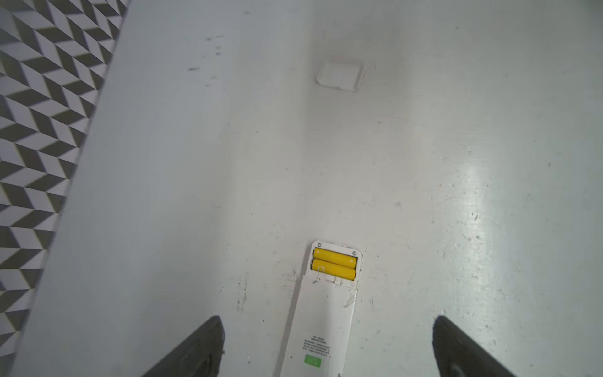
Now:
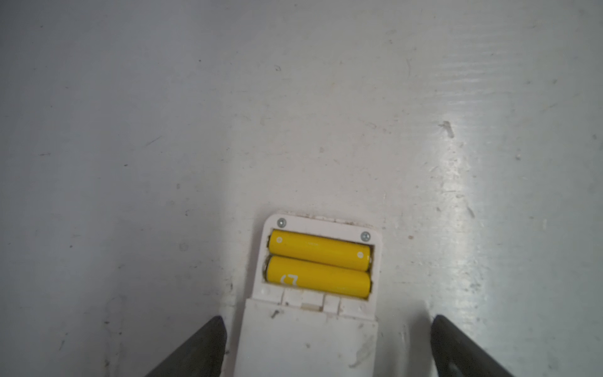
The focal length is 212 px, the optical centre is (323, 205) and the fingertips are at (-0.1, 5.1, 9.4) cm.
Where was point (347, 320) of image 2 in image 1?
[344, 287]
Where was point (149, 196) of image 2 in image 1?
[261, 228]
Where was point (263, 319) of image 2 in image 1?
[309, 283]
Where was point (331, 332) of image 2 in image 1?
[337, 291]
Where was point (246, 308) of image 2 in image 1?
[303, 279]
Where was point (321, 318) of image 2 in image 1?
[333, 285]
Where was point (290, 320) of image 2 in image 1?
[320, 285]
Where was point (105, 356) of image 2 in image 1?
[237, 299]
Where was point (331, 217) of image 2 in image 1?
[341, 244]
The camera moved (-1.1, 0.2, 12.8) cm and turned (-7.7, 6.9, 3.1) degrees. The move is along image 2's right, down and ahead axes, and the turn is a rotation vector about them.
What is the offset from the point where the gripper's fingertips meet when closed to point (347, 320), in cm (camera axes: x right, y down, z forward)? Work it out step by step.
In image 1: (344, 287)
Lens distortion: small, but non-square pixels can throw off triangulation
Estimated depth ~ 8.6 cm
Right of the camera ~ 0.9 cm
Down from the camera ~ 4.4 cm
From the fingertips = (right, down, depth) - fingertips = (0.9, 4.4, 8.6) - (-0.1, 5.1, 9.4) = (1.0, -0.7, -0.8) cm
Between the fingers? maybe
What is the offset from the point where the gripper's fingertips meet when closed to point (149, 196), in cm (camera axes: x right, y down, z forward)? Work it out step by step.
In image 1: (261, 228)
Lens distortion: small
Corrected for the turn = (261, 228) rotated by (7.7, -6.9, -3.1) degrees = (233, 204)
Shift in x = 233 - 149 = 84 px
Pixels from centre = 233 - 323 = -90 px
Depth = (focal length * move right - pixels from centre * move ahead) / shift = (212 * (-1.1) - (-90) * 12.8) / 84 = (-233.2 - (-1152)) / 84 = 918.8 / 84 = 10.9 cm
Right of the camera = (x - centre x) * depth / focal length = (149 - 323) * 10.9 / 212 = -8.9 cm
Down from the camera = (y - centre y) * depth / focal length = (196 - 205) * 10.9 / 212 = -0.5 cm
From the fingertips = (right, down, depth) - fingertips = (-8.9, -0.5, 10.9) - (-0.1, 5.1, 9.4) = (-8.8, -5.6, 1.5) cm
Between the fingers? no
